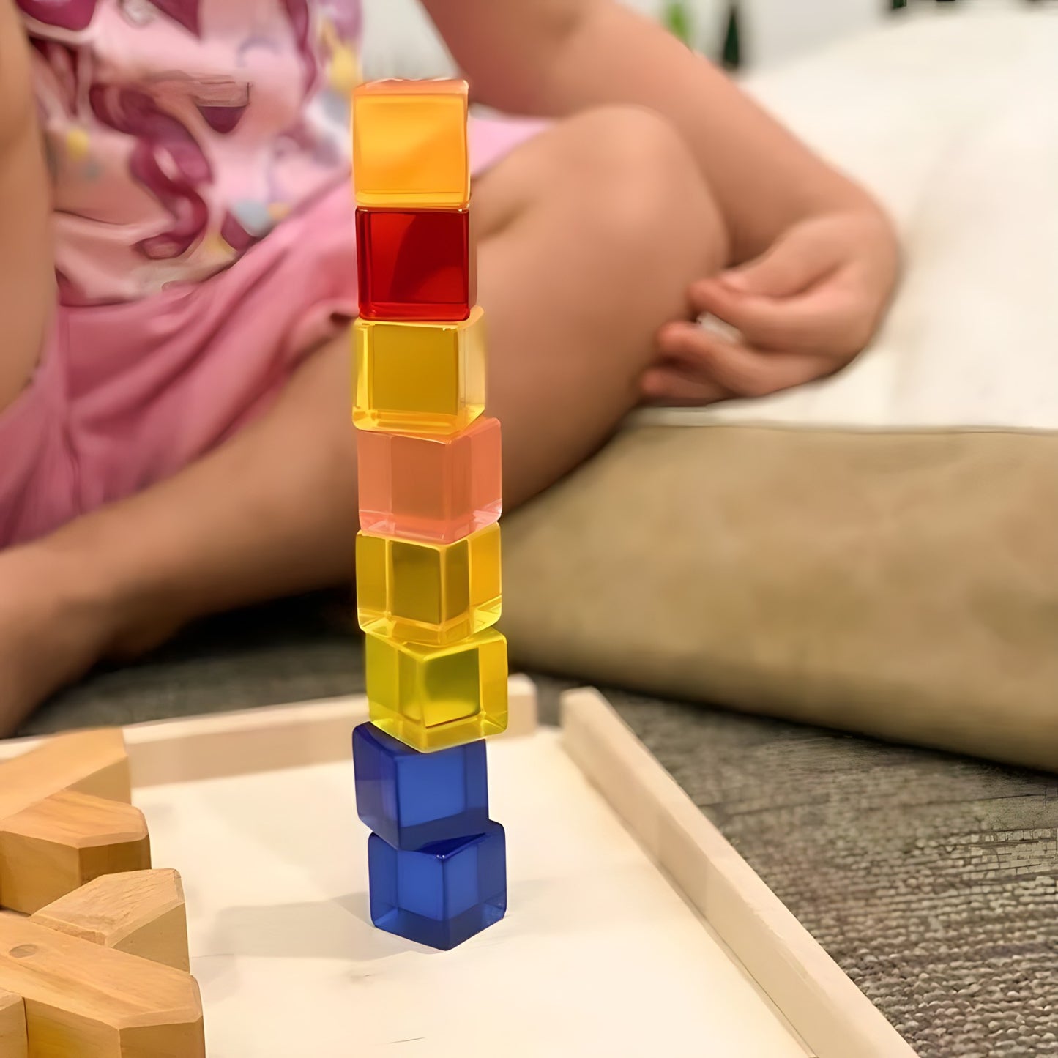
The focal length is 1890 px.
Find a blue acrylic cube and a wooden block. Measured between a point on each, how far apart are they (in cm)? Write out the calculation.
Blue acrylic cube: pixel (439, 888), depth ≈ 45.1 cm
Wooden block: pixel (127, 917), depth ≈ 42.3 cm
Gap in the image plane ≈ 6.9 cm
Depth gap = 45.1 - 42.3 = 2.8 cm
Straight-line distance = √(gap in the image plane² + depth gap²) = √(6.9² + 2.8²) = 7.4 cm
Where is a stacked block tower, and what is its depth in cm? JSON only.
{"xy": [428, 525], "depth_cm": 43.2}
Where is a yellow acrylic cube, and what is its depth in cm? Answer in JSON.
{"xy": [438, 690], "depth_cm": 43.9}
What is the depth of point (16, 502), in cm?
64.6
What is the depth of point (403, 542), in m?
0.435
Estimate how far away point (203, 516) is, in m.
0.658
